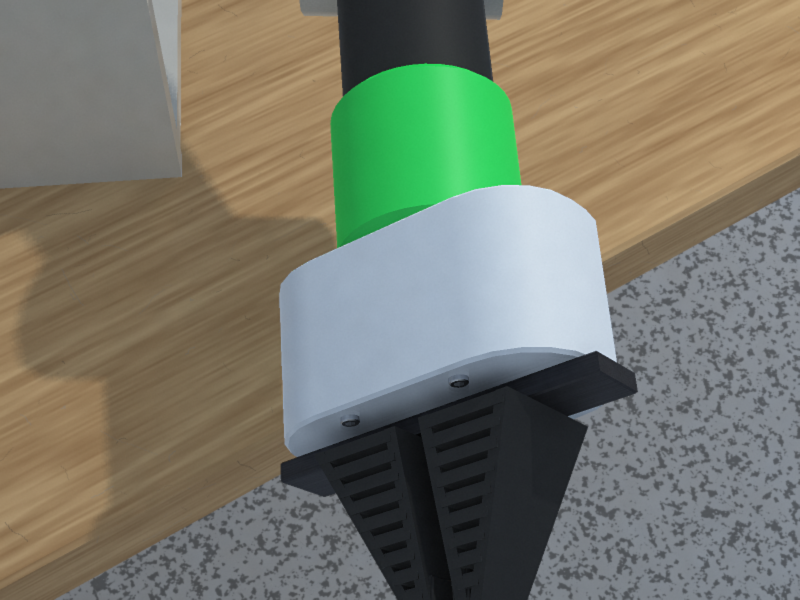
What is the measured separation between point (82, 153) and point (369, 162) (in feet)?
0.66

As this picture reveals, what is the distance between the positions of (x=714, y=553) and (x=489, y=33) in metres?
0.84

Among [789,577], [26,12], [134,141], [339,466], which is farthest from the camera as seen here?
[789,577]

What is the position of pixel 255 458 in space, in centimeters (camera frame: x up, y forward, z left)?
(-5.5, 50.3, 5.0)

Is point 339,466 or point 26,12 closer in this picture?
point 339,466

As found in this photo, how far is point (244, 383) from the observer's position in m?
0.51

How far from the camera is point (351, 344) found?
14.41 inches

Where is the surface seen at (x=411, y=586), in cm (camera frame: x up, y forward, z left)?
(-7.0, 35.3, -0.3)

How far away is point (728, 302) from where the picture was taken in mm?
1492

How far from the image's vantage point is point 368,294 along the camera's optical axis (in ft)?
1.21

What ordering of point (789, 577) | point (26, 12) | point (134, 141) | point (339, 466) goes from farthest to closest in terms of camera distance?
point (789, 577), point (134, 141), point (26, 12), point (339, 466)

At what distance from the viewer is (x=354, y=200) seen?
383 mm

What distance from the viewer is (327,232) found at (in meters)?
0.55

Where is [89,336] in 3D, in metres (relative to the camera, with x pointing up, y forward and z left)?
(-0.013, 0.523, 0.113)

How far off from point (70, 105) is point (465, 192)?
0.21 meters

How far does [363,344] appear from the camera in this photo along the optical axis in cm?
36.3

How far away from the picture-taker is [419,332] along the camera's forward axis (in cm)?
35.3

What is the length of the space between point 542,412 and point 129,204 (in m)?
0.26

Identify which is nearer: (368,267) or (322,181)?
(368,267)

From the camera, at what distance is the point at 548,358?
342 millimetres

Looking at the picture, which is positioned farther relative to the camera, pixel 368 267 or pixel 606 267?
pixel 606 267

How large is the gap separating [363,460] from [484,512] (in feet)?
0.12

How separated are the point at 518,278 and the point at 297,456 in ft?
0.28
